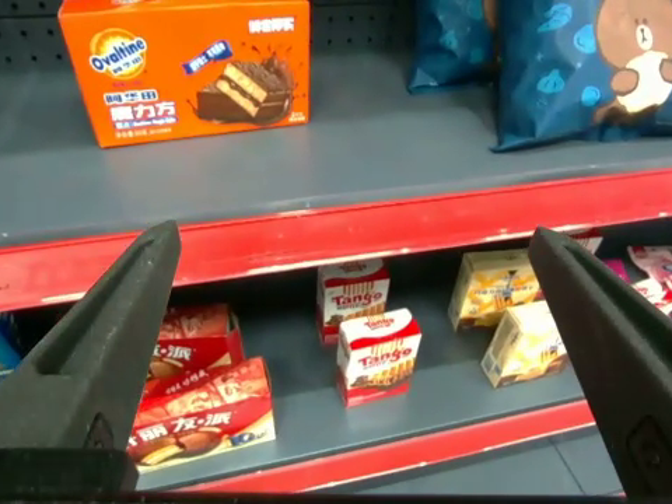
nearest pick (the spot at pixel (x=382, y=321), the spot at pixel (x=121, y=44)) - The spot at pixel (x=121, y=44).
camera-to-spot at pixel (x=542, y=56) distance - 354 mm.
the spot at pixel (x=24, y=185) range from camera - 336 mm.
deeper of the spot at pixel (x=562, y=49) and the spot at pixel (x=563, y=276) - The spot at pixel (x=562, y=49).
sensor-to-spot at pixel (x=385, y=217) distance - 332 mm.
